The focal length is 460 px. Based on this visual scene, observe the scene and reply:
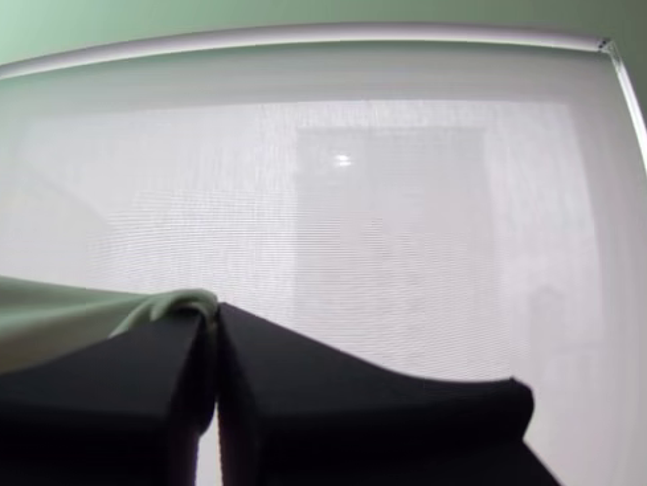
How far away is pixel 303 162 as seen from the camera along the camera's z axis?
2.166ft

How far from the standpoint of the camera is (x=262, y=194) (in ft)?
2.128

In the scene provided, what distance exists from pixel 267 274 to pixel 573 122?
57.7cm

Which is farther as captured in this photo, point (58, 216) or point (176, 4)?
point (176, 4)

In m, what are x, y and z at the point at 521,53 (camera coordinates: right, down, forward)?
(0.377, -0.321, 0.718)

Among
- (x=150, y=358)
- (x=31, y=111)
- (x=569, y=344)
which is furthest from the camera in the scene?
(x=31, y=111)

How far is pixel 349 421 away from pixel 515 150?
2.361ft

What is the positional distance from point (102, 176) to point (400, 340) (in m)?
0.512

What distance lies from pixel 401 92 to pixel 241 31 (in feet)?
0.954

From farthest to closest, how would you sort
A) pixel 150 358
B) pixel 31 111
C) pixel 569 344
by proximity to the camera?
pixel 31 111 > pixel 569 344 > pixel 150 358

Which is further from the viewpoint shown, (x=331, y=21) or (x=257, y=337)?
(x=331, y=21)

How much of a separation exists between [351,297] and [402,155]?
0.727 ft

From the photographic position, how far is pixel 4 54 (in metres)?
0.705

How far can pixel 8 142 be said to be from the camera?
26.04 inches

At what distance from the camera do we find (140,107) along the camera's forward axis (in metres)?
0.679

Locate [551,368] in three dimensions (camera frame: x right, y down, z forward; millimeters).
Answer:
(347, 189, 600)

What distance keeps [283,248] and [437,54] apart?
1.366 feet

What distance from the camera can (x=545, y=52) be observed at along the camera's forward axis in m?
0.722

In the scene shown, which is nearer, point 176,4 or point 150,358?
point 150,358

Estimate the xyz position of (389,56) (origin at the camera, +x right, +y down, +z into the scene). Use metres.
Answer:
(0.121, -0.303, 0.709)

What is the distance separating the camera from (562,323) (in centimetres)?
61.4

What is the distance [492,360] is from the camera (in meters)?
0.603

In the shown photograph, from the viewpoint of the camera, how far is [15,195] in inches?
25.14
